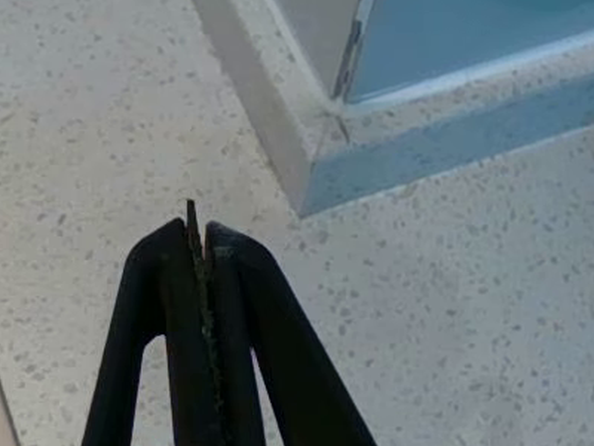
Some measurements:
Query: How far does the camera sit from the surface at 309,3? Roughly is fine. Write numbers in words.
Result: fourteen inches
Query: What's the distance from my viewpoint to the surface at 80,299? Roughly is fine. Write numbers in words.
Result: fourteen inches
Query: what is distance between the surface at 425,195 and the surface at 471,412
Roughly is fine. Write numbers in words.
Result: four inches
